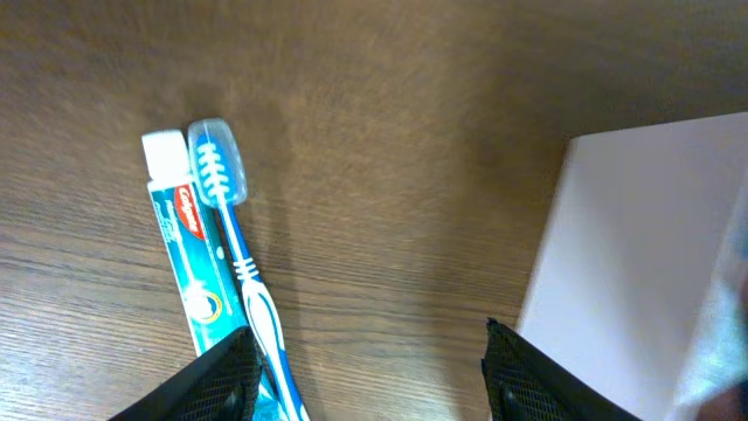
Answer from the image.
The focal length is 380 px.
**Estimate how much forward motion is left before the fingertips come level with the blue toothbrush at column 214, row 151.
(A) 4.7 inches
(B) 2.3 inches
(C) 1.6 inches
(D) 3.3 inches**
D

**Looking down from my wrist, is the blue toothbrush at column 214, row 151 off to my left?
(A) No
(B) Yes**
B

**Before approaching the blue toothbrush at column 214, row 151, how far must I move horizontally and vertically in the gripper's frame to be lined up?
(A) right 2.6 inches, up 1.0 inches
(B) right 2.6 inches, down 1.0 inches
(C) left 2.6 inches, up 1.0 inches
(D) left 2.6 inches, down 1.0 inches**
C

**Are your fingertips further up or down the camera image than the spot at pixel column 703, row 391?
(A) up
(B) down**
A

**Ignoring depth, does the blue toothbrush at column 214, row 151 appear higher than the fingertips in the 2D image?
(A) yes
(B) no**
A

